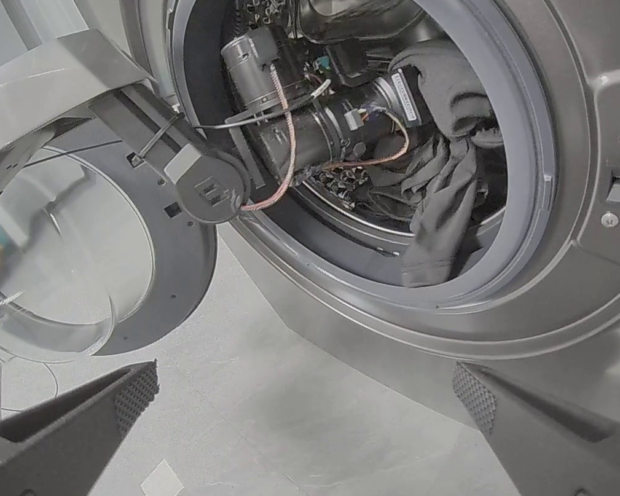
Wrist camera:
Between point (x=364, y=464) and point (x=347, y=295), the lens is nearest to point (x=347, y=295).
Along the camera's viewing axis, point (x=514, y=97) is 109 mm out.
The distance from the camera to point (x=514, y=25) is 91 mm.
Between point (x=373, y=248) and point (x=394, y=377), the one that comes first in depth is point (x=373, y=248).
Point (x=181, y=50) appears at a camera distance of 220 mm.
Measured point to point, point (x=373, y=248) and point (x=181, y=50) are 274 mm apart.
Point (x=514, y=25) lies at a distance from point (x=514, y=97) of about 29 mm.
